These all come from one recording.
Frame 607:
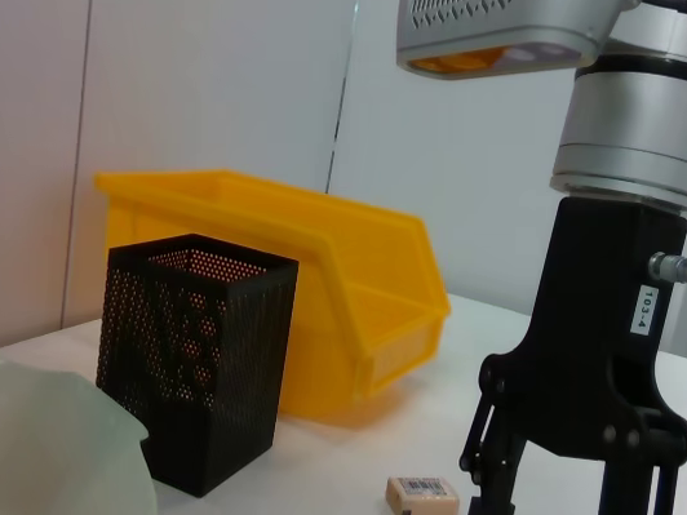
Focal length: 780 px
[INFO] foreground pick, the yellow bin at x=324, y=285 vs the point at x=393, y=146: The yellow bin at x=324, y=285.
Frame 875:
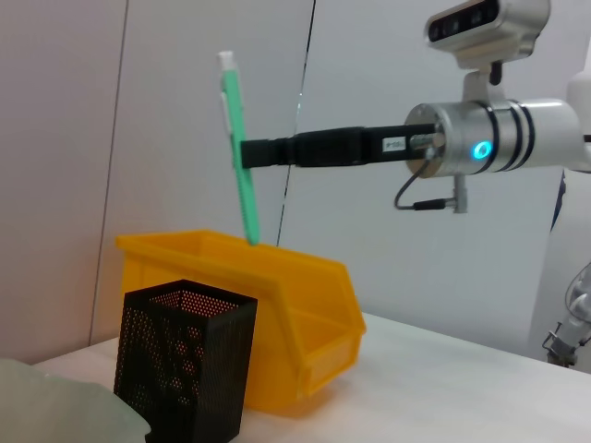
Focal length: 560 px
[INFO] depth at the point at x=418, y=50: 85.6 centimeters.
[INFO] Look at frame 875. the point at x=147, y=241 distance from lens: 56.8 centimeters.
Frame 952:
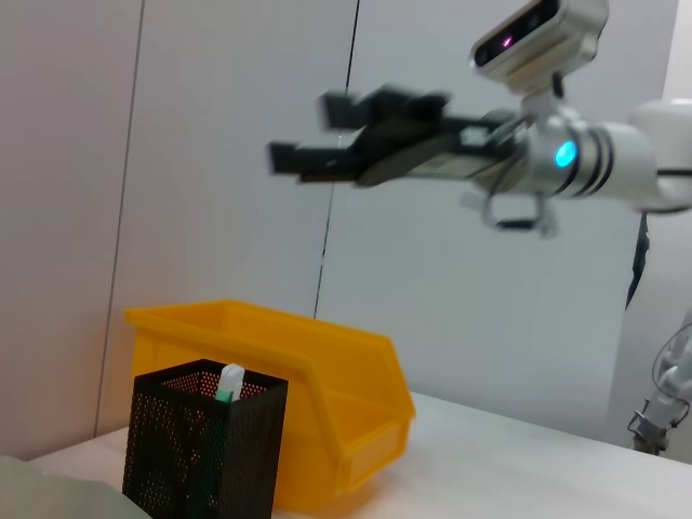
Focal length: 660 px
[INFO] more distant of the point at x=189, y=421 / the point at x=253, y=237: The point at x=253, y=237.
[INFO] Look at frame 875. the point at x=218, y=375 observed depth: 39.9 centimeters.
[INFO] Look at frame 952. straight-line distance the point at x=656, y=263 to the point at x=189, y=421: 236.9 centimeters.
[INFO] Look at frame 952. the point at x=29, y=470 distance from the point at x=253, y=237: 43.1 centimeters.
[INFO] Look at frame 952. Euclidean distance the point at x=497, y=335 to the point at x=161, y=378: 55.2 centimeters.
